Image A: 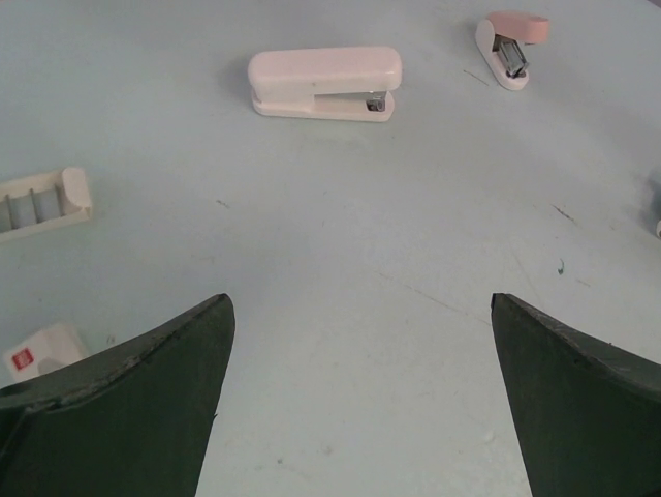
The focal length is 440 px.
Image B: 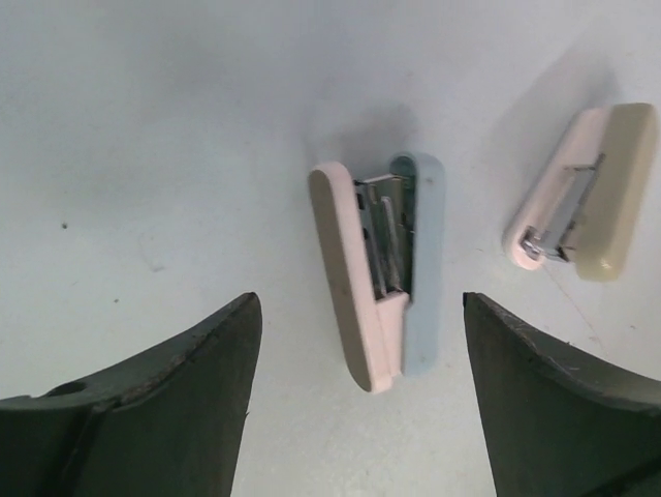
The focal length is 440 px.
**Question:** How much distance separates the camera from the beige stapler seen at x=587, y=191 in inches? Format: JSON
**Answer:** {"value_in": 8.5}

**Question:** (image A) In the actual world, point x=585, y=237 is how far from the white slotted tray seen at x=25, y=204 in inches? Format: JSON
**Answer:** {"value_in": 15.0}

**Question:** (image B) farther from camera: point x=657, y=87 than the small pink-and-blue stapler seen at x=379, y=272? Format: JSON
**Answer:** {"value": true}

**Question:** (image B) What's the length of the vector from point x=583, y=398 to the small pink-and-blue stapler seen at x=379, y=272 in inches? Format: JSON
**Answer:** {"value_in": 5.0}

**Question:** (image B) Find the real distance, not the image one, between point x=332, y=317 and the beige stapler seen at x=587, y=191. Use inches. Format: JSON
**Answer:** {"value_in": 5.7}

